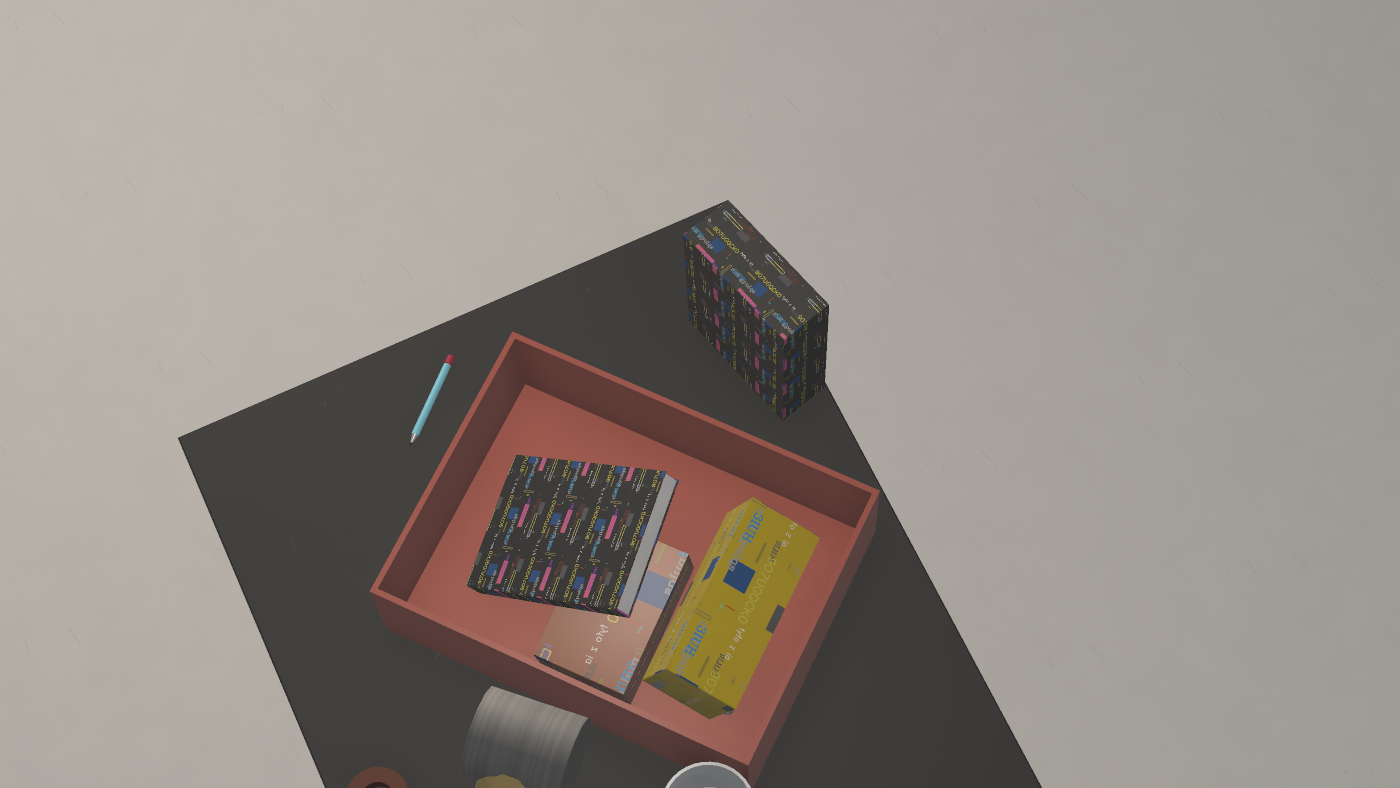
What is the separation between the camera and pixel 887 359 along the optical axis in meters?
3.659

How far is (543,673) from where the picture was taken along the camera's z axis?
2408 millimetres

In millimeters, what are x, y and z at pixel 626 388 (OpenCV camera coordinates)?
(-73, -5, 2515)

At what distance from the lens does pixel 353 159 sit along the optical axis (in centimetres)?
380.5

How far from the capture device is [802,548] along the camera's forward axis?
7.963ft

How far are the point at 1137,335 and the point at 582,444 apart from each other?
4.256 feet

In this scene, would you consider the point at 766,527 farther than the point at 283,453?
No

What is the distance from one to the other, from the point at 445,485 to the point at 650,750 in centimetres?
32.9

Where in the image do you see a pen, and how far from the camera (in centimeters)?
(432, 397), 263.3 centimeters

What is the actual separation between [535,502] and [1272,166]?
1.674 metres

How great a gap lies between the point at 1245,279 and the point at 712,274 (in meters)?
1.439

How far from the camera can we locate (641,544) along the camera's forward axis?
2.396m

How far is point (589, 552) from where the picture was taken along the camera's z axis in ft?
7.962

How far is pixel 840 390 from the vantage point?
364.2 cm

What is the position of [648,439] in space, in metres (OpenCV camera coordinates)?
(-0.053, 0.047, 2.615)

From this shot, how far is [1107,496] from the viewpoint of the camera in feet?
11.713

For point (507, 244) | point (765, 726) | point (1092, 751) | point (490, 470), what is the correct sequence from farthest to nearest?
point (507, 244)
point (1092, 751)
point (490, 470)
point (765, 726)

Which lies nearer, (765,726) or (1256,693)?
(765,726)
